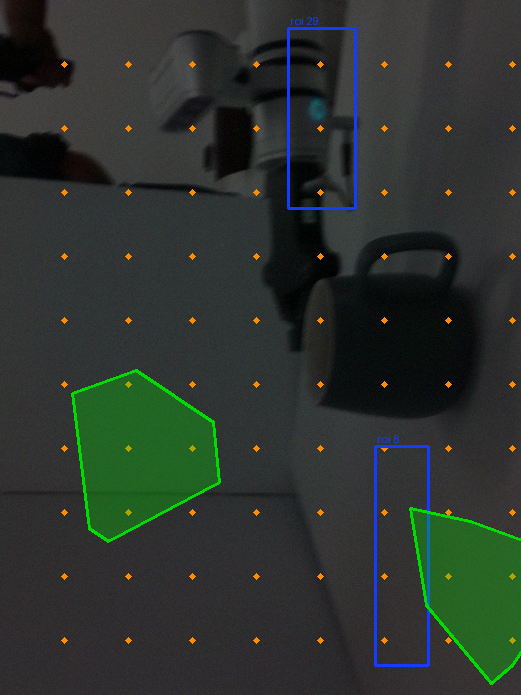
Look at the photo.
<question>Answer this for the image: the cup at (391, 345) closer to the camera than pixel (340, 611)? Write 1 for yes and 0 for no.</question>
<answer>1</answer>
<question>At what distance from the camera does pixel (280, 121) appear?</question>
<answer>Around 46.4 centimeters.</answer>
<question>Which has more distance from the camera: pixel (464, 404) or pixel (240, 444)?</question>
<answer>Probably pixel (240, 444).</answer>
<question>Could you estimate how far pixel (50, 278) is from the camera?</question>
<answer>Depth: 77.4 centimeters.</answer>
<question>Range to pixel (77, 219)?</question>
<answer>I'd say 76.4 centimeters.</answer>
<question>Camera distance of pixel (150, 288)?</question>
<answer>80.5 centimeters or so.</answer>
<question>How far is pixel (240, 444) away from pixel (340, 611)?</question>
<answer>Estimated: 28.4 centimeters.</answer>
